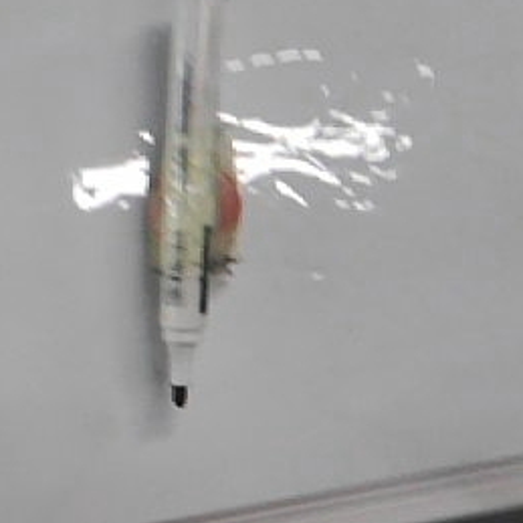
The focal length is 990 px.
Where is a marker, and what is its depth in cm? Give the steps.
Position in the image: (190, 150)
Edges: (160, 179), (217, 182)
Apparent size = sqrt((217 - 160)**2 + (182 - 179)**2) = 57 px
Real size ~ 1.7 cm
Distance from the camera = focal length * real size / apparent size = 990 * 1.7 / 57 = 29.5 cm
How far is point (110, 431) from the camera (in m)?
0.330
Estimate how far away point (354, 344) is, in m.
0.336
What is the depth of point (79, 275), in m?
0.322
